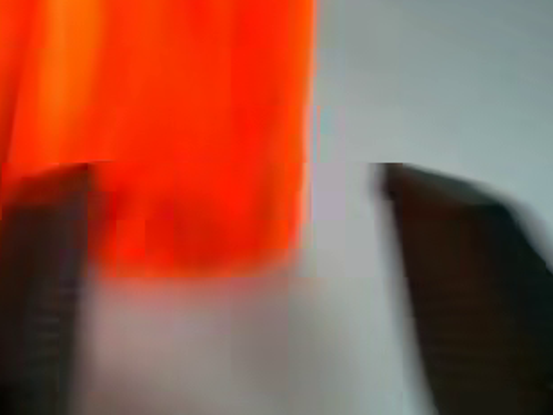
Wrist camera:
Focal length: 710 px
Query: Tell me the distance from the viewpoint to pixel (228, 344).
Result: about 0.110 metres
Query: Give the 3D distance separating pixel (183, 385) and pixel (215, 365).
Result: about 0.006 metres
Query: Estimate depth: pixel (70, 161).
Result: about 0.112 metres
Query: Distance of pixel (183, 385) from the lens?
Result: about 0.107 metres
Query: Estimate the real-world distance between pixel (417, 296) and pixel (228, 344).
Result: about 0.031 metres
Query: Give me the depth of pixel (215, 365).
Result: about 0.109 metres
